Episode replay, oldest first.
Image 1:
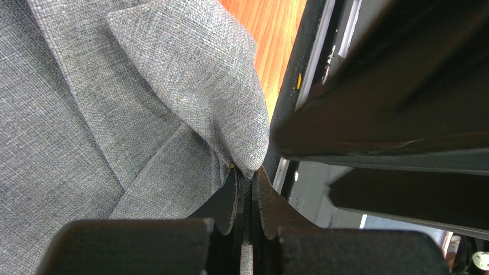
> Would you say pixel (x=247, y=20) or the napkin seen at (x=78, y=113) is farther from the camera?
Pixel (x=247, y=20)
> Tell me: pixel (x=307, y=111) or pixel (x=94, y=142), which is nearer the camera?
Pixel (x=307, y=111)
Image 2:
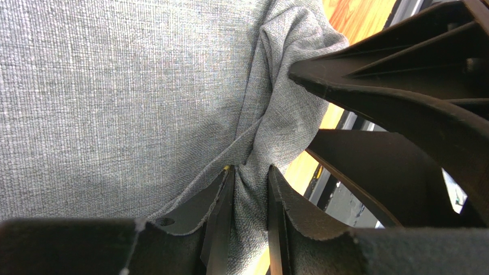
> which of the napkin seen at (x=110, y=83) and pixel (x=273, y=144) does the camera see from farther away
Pixel (x=273, y=144)
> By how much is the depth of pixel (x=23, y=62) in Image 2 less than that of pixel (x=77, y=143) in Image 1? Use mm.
27mm
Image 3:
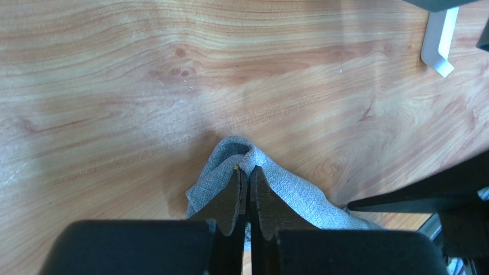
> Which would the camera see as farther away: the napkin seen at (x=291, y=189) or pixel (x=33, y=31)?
The napkin seen at (x=291, y=189)
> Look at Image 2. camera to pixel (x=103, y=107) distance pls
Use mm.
106mm
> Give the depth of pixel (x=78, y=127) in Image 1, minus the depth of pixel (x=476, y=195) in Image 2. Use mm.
51mm
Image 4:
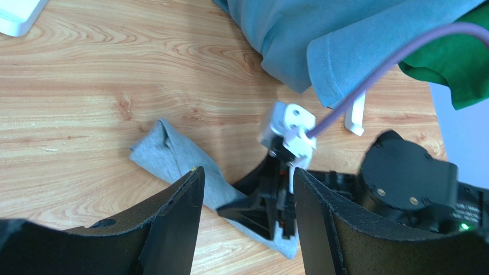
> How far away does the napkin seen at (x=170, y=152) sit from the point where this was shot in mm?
315mm
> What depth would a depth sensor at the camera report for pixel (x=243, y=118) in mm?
410mm
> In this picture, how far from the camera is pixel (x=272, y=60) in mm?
358mm
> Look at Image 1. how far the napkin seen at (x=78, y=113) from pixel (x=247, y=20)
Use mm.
104mm
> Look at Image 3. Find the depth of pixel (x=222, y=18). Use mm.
158mm
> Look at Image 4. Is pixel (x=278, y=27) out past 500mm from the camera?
No
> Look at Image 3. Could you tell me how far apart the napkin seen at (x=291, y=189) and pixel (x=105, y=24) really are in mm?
141mm
